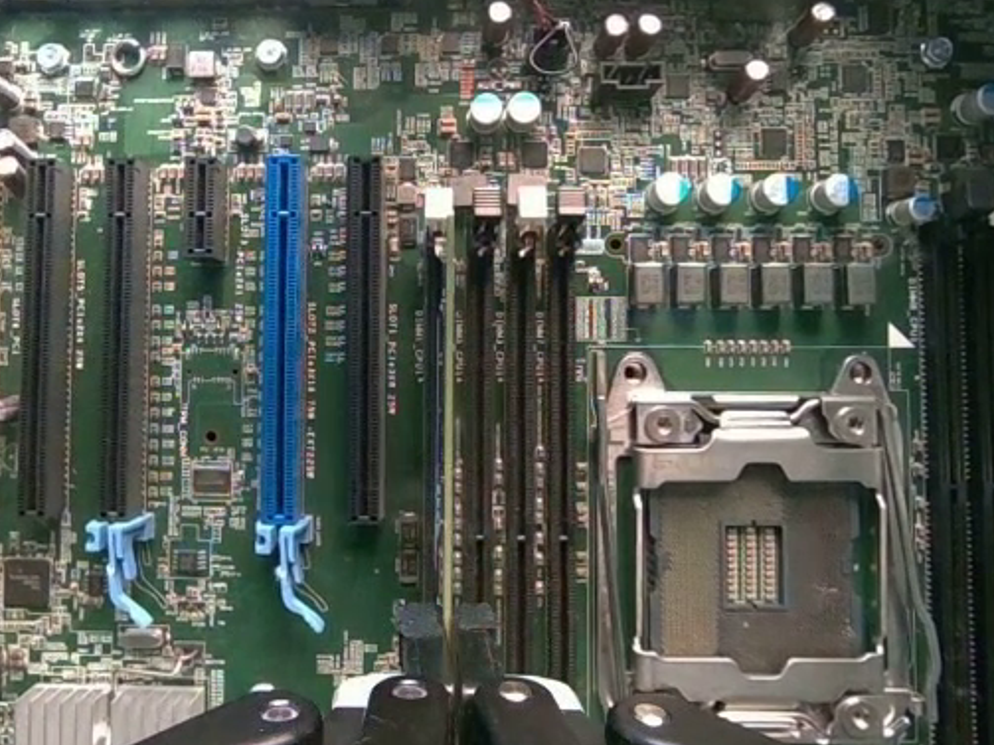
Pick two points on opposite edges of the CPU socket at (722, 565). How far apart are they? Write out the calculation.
Physical span ≈ 6.7 cm
Opposite edges: (617, 565), (890, 565)
Span in pixels = 890 − 617 = 273 px
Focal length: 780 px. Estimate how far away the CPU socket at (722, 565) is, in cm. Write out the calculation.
Distance = focal length × physical span / span in pixels = 780 × 6.7 / 273 = 19.1 cm
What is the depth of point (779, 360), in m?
0.196
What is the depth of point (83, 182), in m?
0.204
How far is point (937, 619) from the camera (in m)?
0.190
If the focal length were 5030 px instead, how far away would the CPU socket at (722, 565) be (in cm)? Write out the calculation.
Distance = focal length × physical span / span in pixels = 5030 × 6.7 / 273 = 123.4 cm
